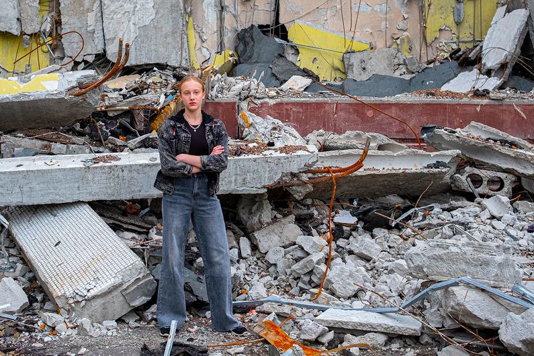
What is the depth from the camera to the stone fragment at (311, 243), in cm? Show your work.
Opposite edges: (296, 243), (326, 246)
Actual size across the line of sight ~ 24.8 cm
Apparent size = sqrt((326 - 296)**2 + (246 - 243)**2) = 30 px
Focal length ~ 560 px
Depth = focal length * actual size / apparent size = 560 * 24.8 / 30 = 462.9 cm
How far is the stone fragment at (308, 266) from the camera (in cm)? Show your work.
Opposite edges: (291, 274), (324, 255)
Actual size across the line of sight ~ 29.9 cm
Apparent size = sqrt((324 - 291)**2 + (274 - 255)**2) = 38 px
Depth = focal length * actual size / apparent size = 560 * 29.9 / 38 = 440.6 cm
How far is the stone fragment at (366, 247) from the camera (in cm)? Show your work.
Opposite edges: (354, 239), (377, 257)
Actual size across the line of sight ~ 24.4 cm
Apparent size = sqrt((377 - 354)**2 + (257 - 239)**2) = 29 px
Depth = focal length * actual size / apparent size = 560 * 24.4 / 29 = 471.2 cm
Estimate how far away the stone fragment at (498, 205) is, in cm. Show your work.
Opposite edges: (488, 211), (509, 199)
Actual size across the line of sight ~ 23.7 cm
Apparent size = sqrt((509 - 488)**2 + (211 - 199)**2) = 24 px
Depth = focal length * actual size / apparent size = 560 * 23.7 / 24 = 553.0 cm
